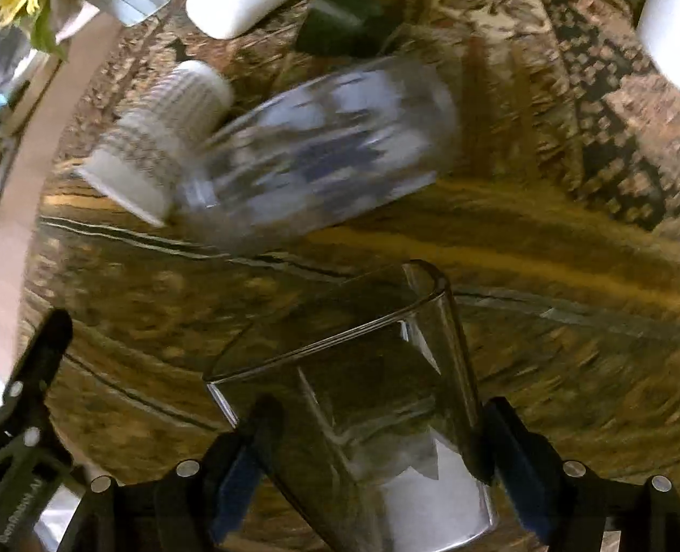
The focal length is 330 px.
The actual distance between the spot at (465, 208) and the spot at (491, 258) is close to 0.037 m.
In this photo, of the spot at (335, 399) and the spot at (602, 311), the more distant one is the spot at (602, 311).
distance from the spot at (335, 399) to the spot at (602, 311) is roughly 0.208 m
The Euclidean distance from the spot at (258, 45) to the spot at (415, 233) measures 0.241 m.
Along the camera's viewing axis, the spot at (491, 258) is 0.196 m out.
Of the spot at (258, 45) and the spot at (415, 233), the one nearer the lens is the spot at (415, 233).
